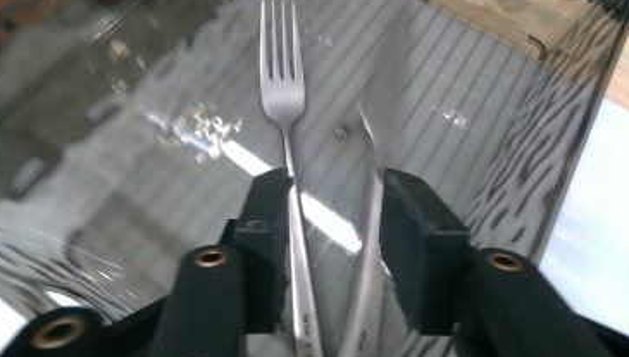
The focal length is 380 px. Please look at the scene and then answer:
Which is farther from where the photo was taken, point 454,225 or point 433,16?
point 433,16

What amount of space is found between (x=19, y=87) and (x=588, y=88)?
8.45 inches

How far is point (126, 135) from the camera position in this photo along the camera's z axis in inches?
7.30

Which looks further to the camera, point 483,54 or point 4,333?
point 483,54

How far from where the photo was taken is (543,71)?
213 mm

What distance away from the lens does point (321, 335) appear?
16.1cm

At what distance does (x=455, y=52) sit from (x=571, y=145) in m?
0.119

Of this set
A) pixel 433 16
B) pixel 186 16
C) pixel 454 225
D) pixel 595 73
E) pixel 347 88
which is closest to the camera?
pixel 454 225

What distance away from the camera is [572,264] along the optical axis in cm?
18.2

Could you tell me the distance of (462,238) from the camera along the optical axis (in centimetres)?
7.2

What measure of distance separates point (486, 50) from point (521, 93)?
0.108 feet

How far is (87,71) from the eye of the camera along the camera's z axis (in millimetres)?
130

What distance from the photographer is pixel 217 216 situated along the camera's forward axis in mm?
177

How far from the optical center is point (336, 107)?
203 millimetres

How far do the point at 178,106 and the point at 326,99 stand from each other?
79mm

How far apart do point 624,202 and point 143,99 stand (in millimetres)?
250

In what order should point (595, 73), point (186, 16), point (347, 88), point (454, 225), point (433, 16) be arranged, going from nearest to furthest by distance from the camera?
point (454, 225) < point (595, 73) < point (186, 16) < point (347, 88) < point (433, 16)

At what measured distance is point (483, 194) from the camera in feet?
0.600

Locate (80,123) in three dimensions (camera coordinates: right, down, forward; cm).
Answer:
(-9.0, -2.1, 13.9)

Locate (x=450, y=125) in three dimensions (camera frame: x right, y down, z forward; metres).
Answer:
(0.073, -0.029, 0.205)

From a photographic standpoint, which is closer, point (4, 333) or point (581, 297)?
point (4, 333)

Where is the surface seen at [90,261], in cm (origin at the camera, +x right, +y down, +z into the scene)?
(-10.1, 3.7, 16.5)

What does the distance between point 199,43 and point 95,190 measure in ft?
0.296
